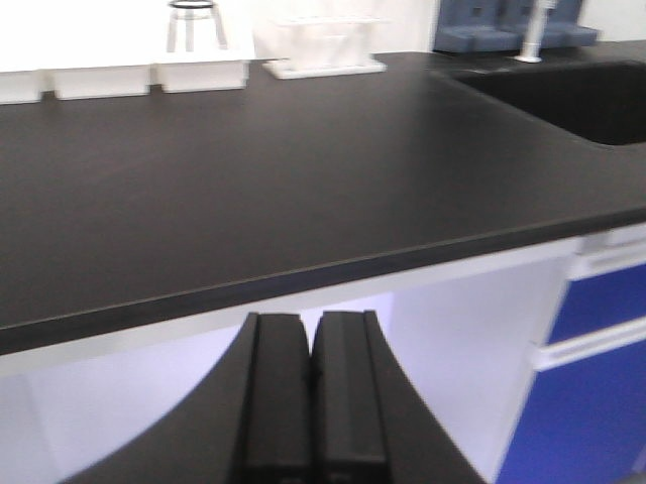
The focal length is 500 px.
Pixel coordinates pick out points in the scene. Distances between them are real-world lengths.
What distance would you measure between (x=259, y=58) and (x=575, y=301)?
0.720 meters

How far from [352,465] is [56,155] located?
0.609 metres

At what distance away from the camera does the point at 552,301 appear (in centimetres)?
59.2

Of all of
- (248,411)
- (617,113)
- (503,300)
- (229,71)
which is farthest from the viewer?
(617,113)

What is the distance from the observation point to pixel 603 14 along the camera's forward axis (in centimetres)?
120.6

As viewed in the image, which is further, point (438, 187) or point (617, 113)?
point (617, 113)

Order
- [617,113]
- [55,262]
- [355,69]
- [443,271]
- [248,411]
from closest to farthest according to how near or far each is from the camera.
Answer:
[248,411], [55,262], [443,271], [355,69], [617,113]

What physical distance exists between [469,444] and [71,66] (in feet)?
2.776

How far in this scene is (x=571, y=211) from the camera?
1.675ft

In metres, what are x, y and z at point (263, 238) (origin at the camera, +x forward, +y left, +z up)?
(0.452, 0.044, -0.017)

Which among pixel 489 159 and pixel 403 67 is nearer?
pixel 489 159

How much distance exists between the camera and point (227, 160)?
0.587 metres

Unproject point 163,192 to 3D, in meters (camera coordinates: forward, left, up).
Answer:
(0.518, 0.155, 0.028)

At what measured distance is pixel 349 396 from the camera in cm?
8.8

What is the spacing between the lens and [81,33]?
89.9 centimetres

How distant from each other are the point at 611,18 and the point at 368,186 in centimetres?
104.7

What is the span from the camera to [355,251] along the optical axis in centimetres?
44.2

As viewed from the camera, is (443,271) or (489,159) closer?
(443,271)

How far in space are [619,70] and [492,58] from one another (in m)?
0.271

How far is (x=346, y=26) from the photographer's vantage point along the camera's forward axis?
93.2cm

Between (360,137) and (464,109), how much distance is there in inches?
8.24

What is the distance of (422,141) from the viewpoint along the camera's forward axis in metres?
0.655

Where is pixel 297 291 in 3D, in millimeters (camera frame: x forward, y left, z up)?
(406, 12, -60)
